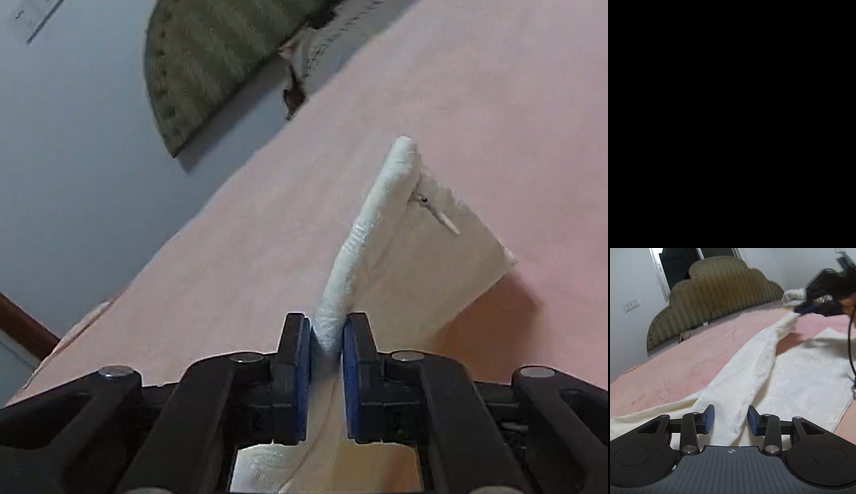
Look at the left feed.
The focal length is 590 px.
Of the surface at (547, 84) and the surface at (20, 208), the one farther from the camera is the surface at (20, 208).
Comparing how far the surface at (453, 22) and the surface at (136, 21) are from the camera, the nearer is the surface at (453, 22).
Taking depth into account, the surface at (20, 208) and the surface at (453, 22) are 1.54m apart.
